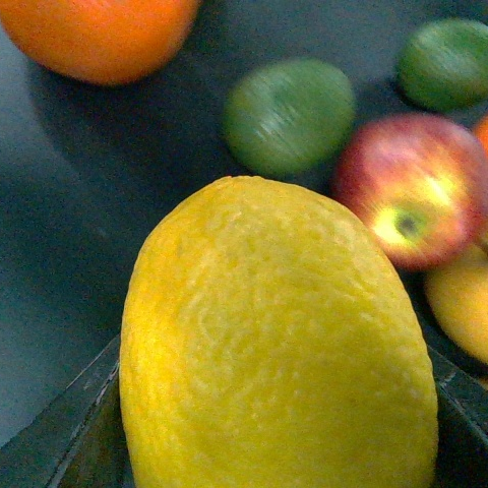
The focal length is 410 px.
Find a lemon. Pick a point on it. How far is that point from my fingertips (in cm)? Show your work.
Where the fingertips would meet: pixel (260, 340), depth: about 10.0 cm
Lemon: pixel (275, 337), depth: about 6.3 cm
Forward = object depth - fingertip depth = 6.3 - 10.0 = -3.7 cm
Right of the fingertips: about -0.1 cm
Down from the fingertips: about -0.9 cm
Distance = sqrt(forward^2 + right^2 + down^2) = sqrt((-3.7)^2 + (-0.1)^2 + (-0.9)^2) = 3.8 cm
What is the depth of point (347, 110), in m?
0.204
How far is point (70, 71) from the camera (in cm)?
18.7
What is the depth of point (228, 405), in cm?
6.1
